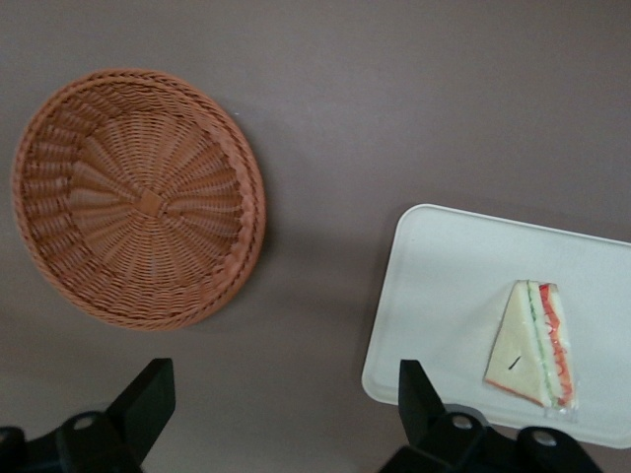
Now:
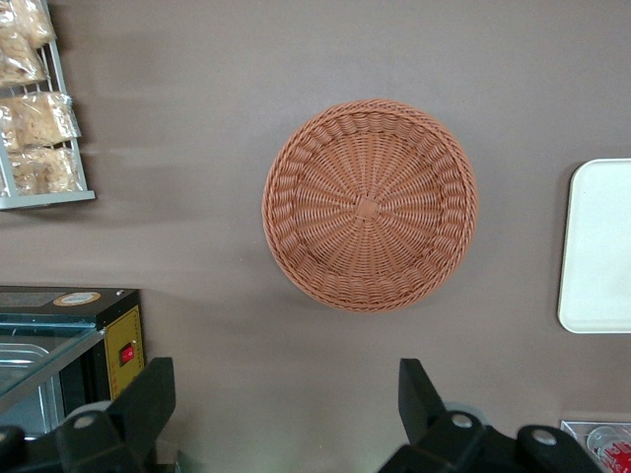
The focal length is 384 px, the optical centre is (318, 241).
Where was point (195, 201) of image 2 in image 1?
out of view
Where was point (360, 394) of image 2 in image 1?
hidden
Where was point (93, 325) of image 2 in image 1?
out of view
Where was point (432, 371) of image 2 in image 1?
[214, 409]
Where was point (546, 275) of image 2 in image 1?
[357, 326]
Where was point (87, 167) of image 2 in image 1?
out of view
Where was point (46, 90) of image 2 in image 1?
out of view
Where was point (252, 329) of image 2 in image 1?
[13, 318]
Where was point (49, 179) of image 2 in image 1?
out of view
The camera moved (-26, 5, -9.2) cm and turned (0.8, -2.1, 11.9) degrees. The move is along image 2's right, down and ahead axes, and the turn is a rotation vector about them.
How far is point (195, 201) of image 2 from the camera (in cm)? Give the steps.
Same point in image 1: out of view, so can't triangulate
Estimated depth ≈ 59.0 cm
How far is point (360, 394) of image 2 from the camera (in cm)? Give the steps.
Same point in image 1: hidden, so can't triangulate
Estimated depth ≈ 63.8 cm
